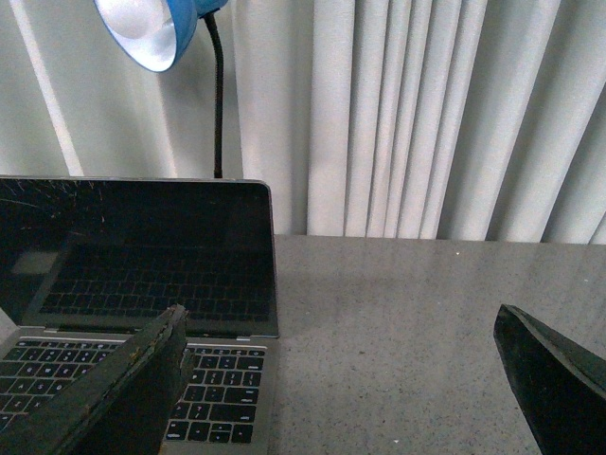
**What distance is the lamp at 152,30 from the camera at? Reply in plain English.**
35.3 centimetres or so.

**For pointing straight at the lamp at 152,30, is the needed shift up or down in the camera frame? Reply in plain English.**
Shift up.

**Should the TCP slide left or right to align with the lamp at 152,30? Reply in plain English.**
Looks like left.

